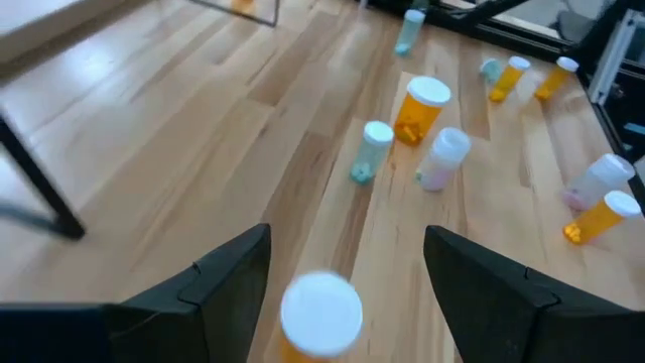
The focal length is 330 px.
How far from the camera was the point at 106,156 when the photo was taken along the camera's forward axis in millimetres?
299

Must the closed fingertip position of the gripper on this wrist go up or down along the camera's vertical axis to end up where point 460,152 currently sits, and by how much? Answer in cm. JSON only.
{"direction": "up", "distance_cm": 4.8}

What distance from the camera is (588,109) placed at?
0.52 meters

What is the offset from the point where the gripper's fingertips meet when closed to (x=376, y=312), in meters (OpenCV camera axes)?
(0.031, 0.083, 0.149)

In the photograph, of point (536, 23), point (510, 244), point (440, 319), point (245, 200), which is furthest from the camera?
point (536, 23)

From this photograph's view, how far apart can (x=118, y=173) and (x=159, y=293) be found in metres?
0.28

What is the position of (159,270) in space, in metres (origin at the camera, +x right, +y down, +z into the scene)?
(-0.127, 0.066, 0.249)

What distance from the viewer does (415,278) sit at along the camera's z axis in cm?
28.2

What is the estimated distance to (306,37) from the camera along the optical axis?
1.628 ft

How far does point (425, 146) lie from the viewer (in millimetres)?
387

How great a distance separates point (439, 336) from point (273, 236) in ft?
0.51

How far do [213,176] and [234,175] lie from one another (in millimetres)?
19

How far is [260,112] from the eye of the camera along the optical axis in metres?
0.37

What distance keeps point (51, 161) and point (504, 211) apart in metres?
0.44

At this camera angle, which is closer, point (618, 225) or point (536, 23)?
point (618, 225)

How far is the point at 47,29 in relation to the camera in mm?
169

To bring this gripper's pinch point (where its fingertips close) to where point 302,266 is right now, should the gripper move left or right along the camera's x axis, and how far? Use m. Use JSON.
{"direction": "left", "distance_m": 0.028}

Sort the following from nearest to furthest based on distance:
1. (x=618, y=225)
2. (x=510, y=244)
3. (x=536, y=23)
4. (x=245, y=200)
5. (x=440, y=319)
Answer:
1. (x=440, y=319)
2. (x=245, y=200)
3. (x=510, y=244)
4. (x=618, y=225)
5. (x=536, y=23)

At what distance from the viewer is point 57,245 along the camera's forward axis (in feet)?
0.81

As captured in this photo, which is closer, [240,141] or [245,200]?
[245,200]

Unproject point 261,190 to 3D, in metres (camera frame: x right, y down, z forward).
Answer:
(-0.060, 0.006, 0.309)

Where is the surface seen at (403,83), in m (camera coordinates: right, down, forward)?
(0.112, -0.144, 0.465)

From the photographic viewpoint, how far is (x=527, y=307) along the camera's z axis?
0.06m

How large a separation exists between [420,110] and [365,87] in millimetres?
119

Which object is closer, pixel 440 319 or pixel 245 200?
pixel 440 319

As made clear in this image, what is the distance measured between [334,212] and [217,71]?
23.8cm

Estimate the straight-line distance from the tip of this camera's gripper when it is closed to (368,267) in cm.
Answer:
18.1
